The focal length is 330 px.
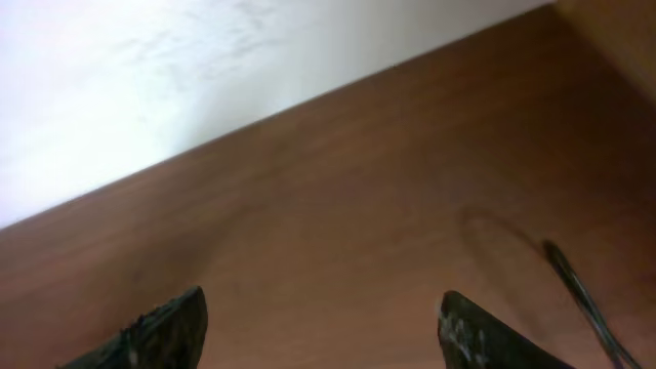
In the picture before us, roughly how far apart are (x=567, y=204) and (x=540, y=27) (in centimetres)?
29.0

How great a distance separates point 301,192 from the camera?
487 millimetres

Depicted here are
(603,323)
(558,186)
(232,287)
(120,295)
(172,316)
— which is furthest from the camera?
(120,295)

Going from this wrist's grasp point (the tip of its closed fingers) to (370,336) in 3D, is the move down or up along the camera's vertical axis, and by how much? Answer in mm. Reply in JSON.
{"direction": "down", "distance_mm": 140}

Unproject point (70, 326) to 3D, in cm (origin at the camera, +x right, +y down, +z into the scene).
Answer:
(-38.4, 21.5, 49.6)

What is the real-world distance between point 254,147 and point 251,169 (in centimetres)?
4.2

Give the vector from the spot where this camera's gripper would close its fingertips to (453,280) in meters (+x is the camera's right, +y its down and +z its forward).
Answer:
(0.148, 0.076, 0.287)

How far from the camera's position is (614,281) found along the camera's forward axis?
1.114 ft

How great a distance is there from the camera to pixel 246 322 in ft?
1.399

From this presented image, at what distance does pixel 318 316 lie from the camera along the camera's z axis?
0.405 meters

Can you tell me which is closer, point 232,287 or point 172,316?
point 172,316

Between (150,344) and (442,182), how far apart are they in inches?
16.41

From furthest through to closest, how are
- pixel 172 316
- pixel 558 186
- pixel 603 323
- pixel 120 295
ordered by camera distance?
1. pixel 120 295
2. pixel 558 186
3. pixel 603 323
4. pixel 172 316

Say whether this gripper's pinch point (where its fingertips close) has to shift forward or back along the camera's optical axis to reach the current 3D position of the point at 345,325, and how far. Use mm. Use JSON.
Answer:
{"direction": "forward", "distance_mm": 297}

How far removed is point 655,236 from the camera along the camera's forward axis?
0.347 m

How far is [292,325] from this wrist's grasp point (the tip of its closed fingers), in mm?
346

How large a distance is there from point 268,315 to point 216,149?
11.54 inches

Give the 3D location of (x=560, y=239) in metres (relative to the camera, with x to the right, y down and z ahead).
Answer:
(0.263, 0.062, 0.370)

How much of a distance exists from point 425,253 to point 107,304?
46.9cm

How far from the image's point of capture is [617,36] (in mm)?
434

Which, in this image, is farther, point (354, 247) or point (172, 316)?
point (354, 247)

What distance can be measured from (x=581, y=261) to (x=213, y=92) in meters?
0.517

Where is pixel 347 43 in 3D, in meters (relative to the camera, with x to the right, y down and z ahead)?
(0.034, -0.206, 0.488)

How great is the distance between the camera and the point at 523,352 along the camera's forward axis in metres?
0.061

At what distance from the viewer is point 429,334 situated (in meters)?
0.364

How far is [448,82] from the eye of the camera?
502 mm

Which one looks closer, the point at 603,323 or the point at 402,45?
the point at 603,323
